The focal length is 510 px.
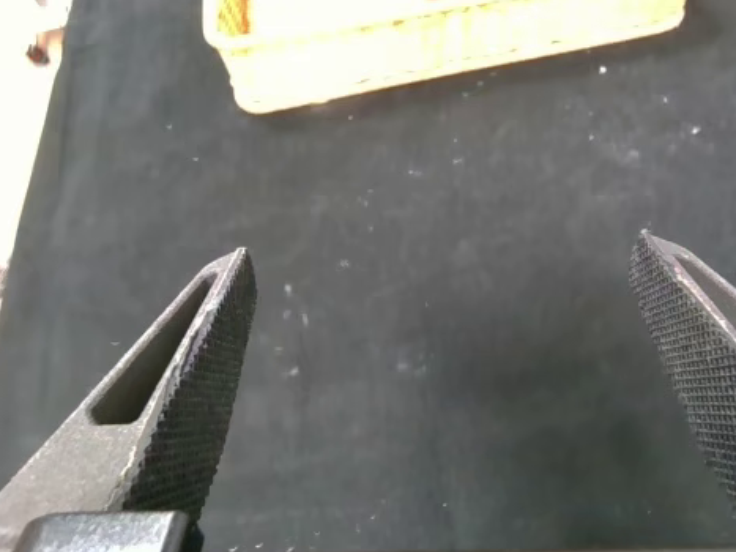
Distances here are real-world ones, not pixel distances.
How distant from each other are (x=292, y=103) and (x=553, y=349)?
11.48 inches

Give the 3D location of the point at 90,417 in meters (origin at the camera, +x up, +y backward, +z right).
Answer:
(-0.021, -0.080, -0.042)

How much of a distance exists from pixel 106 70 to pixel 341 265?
33.0 cm

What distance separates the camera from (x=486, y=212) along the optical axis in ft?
1.169

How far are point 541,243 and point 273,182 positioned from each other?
205mm

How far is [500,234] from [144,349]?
0.289m

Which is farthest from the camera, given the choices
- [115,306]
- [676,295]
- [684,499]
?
[115,306]

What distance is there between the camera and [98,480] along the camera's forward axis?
0.070 meters

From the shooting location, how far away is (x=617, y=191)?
1.146 ft

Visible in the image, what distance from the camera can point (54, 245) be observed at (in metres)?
0.397

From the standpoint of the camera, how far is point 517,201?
0.357 m

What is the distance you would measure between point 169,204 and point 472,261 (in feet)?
0.769

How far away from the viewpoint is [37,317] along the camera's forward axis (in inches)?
14.40

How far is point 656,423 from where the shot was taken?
27.1 cm

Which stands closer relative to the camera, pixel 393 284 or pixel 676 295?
pixel 676 295

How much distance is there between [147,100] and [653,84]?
432mm

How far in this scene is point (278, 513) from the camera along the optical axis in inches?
10.99

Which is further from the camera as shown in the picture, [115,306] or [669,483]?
[115,306]

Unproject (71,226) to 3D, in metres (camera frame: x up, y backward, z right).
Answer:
(0.038, -0.403, -0.226)

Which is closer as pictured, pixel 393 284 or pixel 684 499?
pixel 684 499

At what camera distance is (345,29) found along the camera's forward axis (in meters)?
0.381

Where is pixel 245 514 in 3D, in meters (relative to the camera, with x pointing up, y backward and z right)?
(-0.130, -0.281, -0.067)

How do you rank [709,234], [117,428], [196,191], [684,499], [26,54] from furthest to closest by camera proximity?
[26,54] > [196,191] > [709,234] > [684,499] > [117,428]
